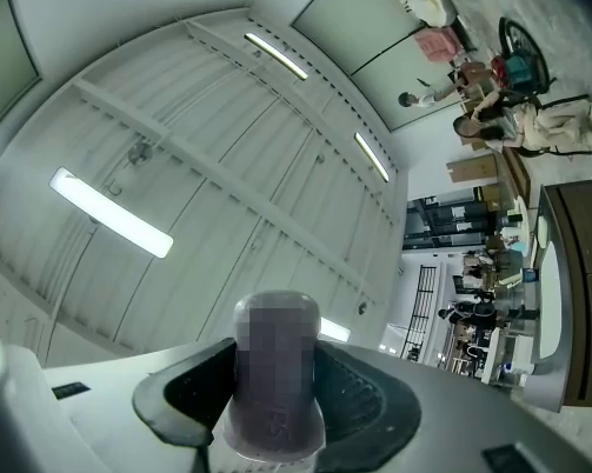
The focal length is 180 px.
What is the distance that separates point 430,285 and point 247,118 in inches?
367.51

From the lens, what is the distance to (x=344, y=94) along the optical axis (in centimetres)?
364.0

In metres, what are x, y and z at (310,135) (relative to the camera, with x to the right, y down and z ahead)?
(0.245, -1.583, 2.661)

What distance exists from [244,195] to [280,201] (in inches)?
20.81

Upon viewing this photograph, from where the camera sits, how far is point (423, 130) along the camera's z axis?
3.670m

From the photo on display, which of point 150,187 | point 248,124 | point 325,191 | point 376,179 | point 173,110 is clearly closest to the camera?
point 150,187

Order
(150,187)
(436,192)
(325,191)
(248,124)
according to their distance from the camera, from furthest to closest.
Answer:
(436,192) > (325,191) > (248,124) > (150,187)

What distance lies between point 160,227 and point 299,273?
1.626 meters

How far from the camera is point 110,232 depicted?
3.406 feet

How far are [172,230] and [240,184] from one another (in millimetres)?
779

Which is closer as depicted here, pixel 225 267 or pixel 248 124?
pixel 225 267

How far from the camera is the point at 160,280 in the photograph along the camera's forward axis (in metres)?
1.269

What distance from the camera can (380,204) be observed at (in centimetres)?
365.1

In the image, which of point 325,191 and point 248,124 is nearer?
point 248,124

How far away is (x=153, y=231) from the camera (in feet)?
3.443

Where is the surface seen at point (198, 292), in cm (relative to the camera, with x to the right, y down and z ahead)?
(-90.8, 51.6, 146.1)

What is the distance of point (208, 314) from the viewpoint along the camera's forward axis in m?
1.487

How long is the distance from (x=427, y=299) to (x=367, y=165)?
7083 mm

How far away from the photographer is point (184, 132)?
1524 mm

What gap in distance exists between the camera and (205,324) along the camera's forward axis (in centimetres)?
145.0

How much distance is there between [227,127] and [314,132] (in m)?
1.478

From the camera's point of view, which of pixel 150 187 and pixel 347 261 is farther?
pixel 347 261

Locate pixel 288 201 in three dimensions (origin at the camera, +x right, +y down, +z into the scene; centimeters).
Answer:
(-8.5, -43.8, 223.4)
